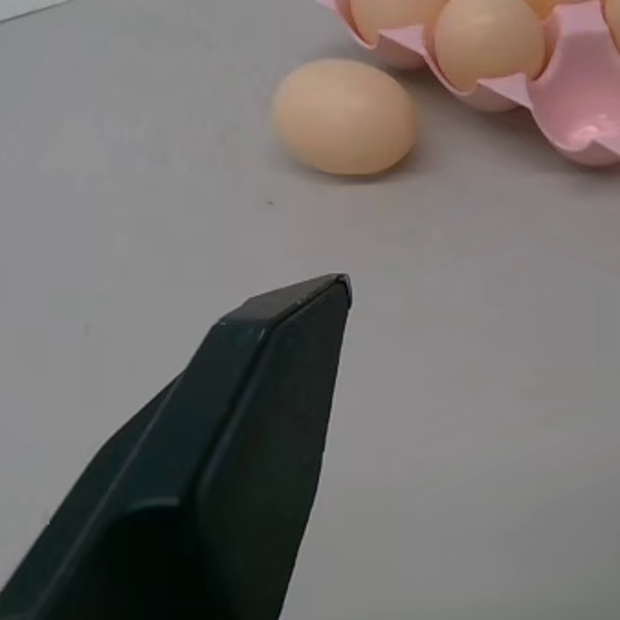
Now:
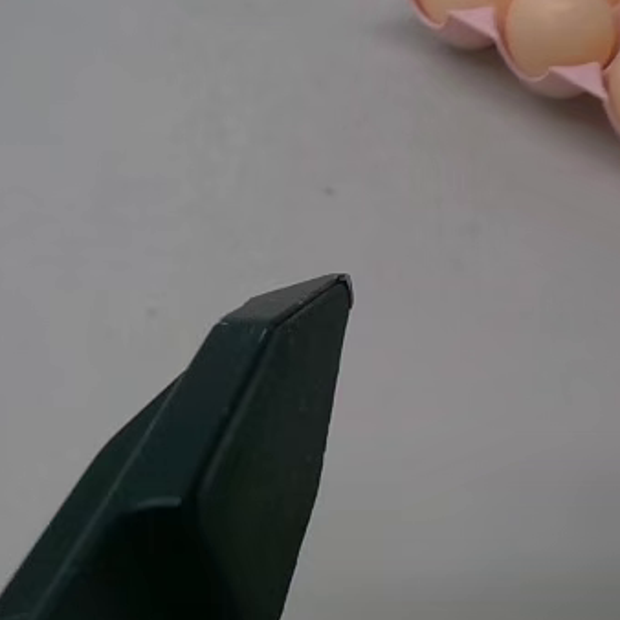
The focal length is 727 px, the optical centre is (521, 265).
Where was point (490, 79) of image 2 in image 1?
[428, 97]
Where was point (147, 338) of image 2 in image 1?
[75, 367]
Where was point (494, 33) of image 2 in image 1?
[423, 50]
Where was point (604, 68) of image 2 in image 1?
[534, 79]
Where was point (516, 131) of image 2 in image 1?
[452, 146]
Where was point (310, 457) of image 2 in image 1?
on the gripper
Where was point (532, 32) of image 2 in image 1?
[457, 46]
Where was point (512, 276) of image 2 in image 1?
[443, 288]
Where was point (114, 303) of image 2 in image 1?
[44, 334]
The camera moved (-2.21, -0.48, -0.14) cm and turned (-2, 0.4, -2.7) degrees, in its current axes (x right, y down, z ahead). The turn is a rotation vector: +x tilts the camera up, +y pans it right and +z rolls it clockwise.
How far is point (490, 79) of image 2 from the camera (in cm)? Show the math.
In image 1: (428, 97)
Lens distortion: small
Without the rotation = (428, 97) rotated by (2, -0.4, 2.7) degrees = (431, 66)
Shift in x = 431 − 490 = -59 px
Pixels from centre = 431 − 521 = -90 px
Depth = (focal length × move right − pixels from centre × move ahead) ÷ shift = (727 × (-2.21) − (-90) × (-0.14)) ÷ (-59) = (-1606.67 − 12.6) ÷ (-59) = -1619.27 ÷ (-59) = 27.4 cm
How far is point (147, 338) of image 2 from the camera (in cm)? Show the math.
In image 1: (75, 367)
Lens distortion: too large to triangulate
Depth ≈ 19.8 cm
